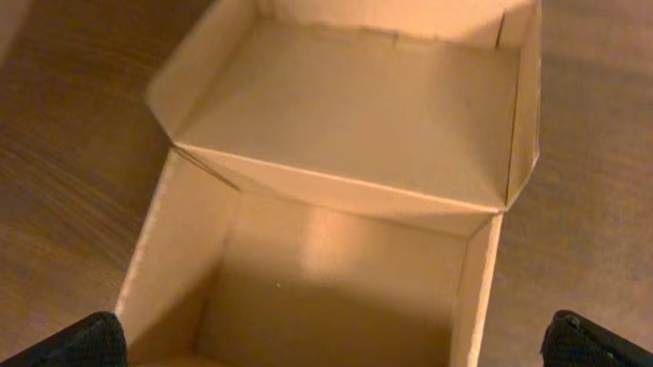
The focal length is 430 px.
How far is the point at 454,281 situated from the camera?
0.999 feet

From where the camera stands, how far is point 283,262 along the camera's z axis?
1.103 ft

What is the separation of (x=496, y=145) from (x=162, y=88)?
0.20 meters

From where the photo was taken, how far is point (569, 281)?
0.29 m

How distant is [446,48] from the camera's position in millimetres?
292

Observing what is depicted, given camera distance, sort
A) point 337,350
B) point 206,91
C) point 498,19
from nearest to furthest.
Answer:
point 498,19 → point 206,91 → point 337,350

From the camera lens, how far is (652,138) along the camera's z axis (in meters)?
0.30

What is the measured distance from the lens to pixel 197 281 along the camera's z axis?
0.32 m

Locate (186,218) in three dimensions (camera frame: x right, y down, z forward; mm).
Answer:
(-94, 24, 295)

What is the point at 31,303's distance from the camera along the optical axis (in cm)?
37.8

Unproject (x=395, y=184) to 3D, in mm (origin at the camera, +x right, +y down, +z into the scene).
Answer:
(37, 0, 231)

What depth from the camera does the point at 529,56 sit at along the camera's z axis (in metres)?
0.25

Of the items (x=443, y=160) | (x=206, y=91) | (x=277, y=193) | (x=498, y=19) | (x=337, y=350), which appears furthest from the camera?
(x=277, y=193)

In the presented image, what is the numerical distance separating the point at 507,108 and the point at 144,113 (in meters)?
0.31

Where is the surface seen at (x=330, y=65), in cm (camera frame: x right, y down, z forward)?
(0.3, -8.0, 29.4)

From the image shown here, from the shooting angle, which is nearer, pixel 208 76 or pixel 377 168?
pixel 377 168

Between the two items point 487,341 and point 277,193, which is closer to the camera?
point 487,341

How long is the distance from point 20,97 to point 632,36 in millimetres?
554

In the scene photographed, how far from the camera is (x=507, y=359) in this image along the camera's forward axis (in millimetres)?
285

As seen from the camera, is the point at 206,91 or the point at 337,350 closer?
the point at 206,91

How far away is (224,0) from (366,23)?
0.10 metres

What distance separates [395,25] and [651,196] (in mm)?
213

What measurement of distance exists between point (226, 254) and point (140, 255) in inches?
3.81
